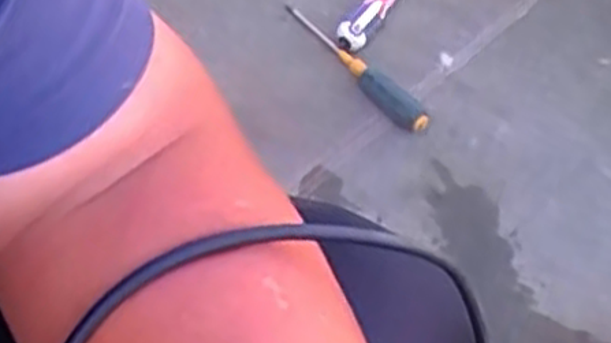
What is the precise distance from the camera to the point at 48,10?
0.794 ft

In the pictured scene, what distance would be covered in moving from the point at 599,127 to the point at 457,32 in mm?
206

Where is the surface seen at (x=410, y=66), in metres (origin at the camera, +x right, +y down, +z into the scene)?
(0.121, -0.121, 1.036)

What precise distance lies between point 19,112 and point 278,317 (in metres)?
0.091

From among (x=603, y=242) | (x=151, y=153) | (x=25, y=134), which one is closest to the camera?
(x=25, y=134)

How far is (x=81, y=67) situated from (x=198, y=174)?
1.89 inches

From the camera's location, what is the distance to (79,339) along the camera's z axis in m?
0.263

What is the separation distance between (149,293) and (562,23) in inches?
35.84

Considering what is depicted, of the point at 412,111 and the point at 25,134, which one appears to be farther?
the point at 412,111

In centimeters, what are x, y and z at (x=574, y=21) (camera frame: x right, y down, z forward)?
(32.3, -18.0, 107.4)

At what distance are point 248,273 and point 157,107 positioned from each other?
6.0 centimetres

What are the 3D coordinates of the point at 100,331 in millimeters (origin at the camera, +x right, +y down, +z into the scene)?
(-59, 46, 262)

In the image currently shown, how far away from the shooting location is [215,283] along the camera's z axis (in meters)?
0.261

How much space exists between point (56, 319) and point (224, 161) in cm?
6.9

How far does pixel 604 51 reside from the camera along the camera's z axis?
102.8 cm

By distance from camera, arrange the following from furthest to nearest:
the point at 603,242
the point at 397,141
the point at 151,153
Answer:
the point at 397,141, the point at 603,242, the point at 151,153

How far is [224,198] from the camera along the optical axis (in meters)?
0.276

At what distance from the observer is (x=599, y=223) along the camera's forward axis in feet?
2.951

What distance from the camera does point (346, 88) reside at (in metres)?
1.032

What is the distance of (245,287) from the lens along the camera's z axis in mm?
263

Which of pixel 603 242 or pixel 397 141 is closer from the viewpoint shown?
pixel 603 242

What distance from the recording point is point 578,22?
1.070 meters

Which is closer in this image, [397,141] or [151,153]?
[151,153]
